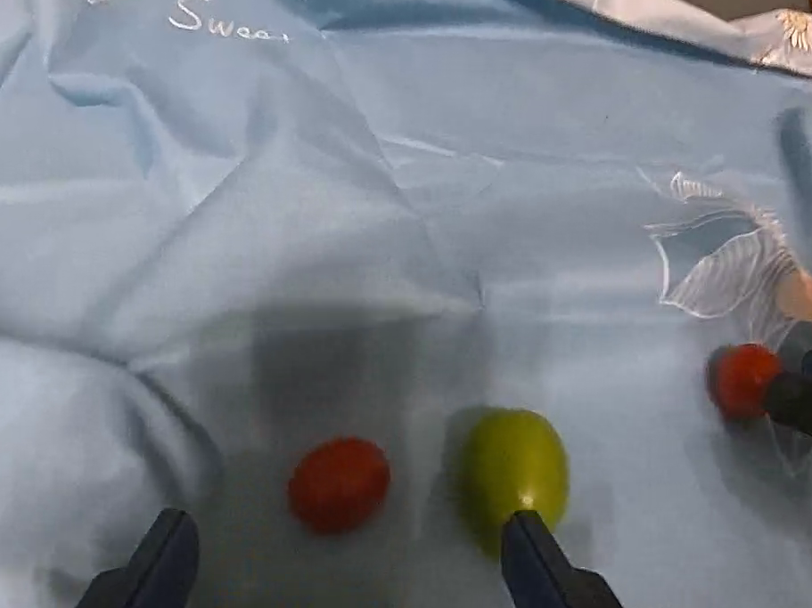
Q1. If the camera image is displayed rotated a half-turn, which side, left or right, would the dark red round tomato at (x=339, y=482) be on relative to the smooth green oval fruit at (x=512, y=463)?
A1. right

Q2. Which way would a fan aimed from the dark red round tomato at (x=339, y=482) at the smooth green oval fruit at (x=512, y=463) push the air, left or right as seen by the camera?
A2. right

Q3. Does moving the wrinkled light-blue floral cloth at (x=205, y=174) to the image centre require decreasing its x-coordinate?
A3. no

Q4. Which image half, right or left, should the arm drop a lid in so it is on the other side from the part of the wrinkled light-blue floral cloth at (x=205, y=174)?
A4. right

